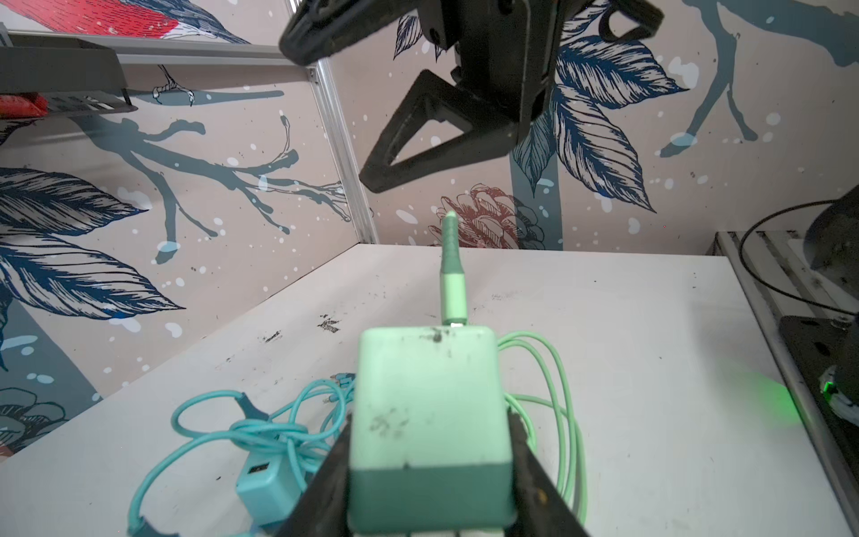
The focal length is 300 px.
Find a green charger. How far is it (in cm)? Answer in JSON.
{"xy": [431, 453], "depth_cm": 7.2}
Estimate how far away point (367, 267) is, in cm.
63.9
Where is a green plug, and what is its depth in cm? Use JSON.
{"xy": [454, 306], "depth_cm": 9.2}
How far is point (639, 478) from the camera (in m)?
0.203
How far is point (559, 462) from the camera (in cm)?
21.8
